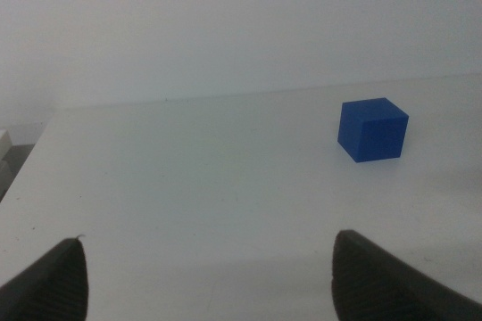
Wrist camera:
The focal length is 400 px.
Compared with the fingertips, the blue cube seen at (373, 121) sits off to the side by 17.4 centimeters to the right.
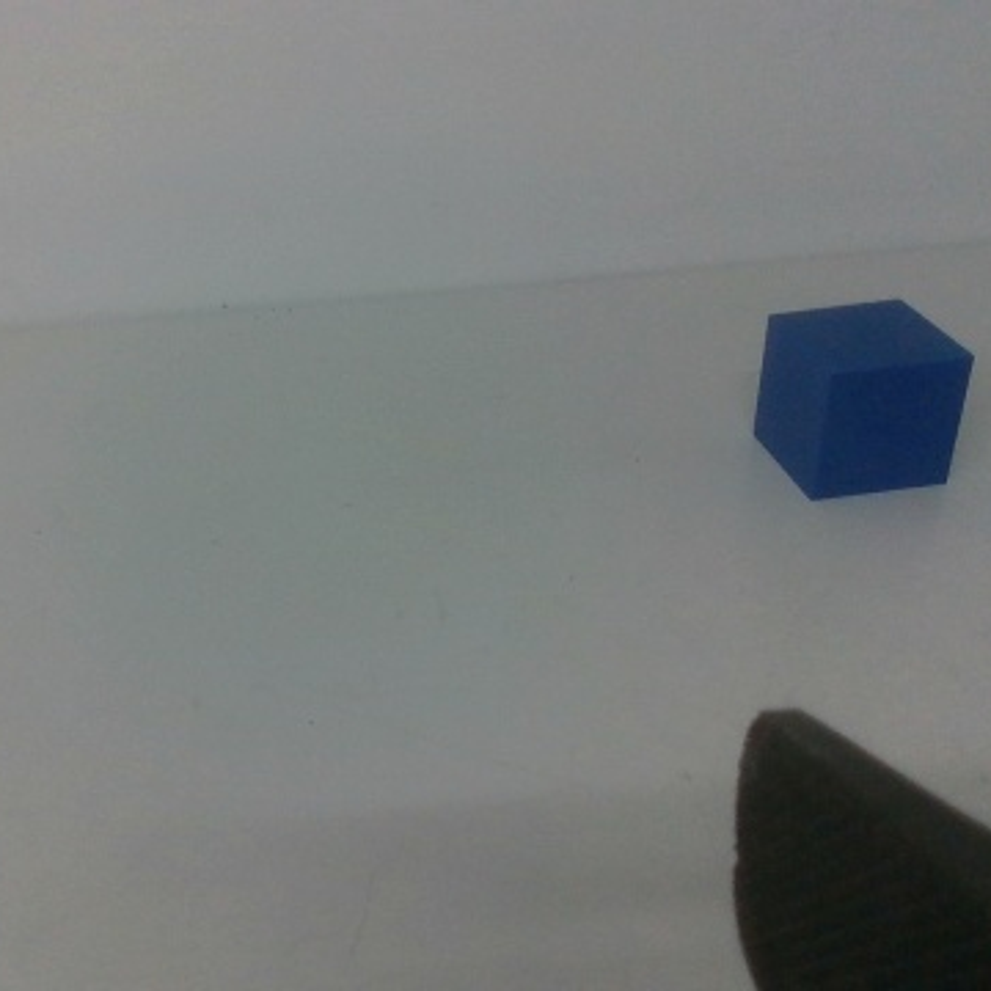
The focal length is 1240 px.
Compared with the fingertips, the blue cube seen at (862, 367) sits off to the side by 17.4 centimeters to the right.
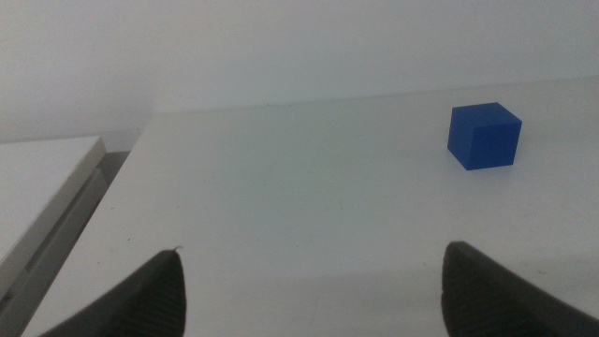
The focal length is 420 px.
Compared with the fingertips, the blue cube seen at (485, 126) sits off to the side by 17.4 centimeters to the right.
